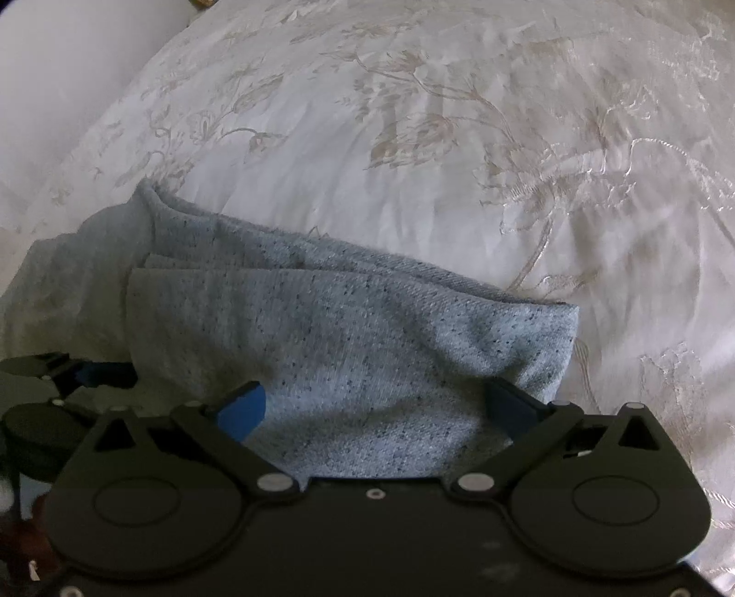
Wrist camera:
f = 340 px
<question>Depth to the white bedspread at (436, 137), please.
A) 34.2 centimeters
B) 8.3 centimeters
C) 16.8 centimeters</question>
<answer>C</answer>
<question>Could you estimate how far the pants at (349, 349) is from the camera?
A) 13.2 centimeters
B) 9.2 centimeters</question>
<answer>A</answer>
<question>How far into the scene is pixel (490, 26), counting from the camera?
A) 13.3 centimeters
B) 8.5 centimeters
C) 5.5 centimeters
D) 20.7 centimeters</question>
<answer>D</answer>
<question>Out of pixel (348, 60) and pixel (478, 359), which one is the farther away?
A) pixel (478, 359)
B) pixel (348, 60)</question>
<answer>B</answer>
<question>What's the depth of pixel (497, 147) in this frame?
A) 128.4 centimeters
B) 15.6 centimeters
C) 63.5 centimeters
D) 31.4 centimeters</question>
<answer>B</answer>
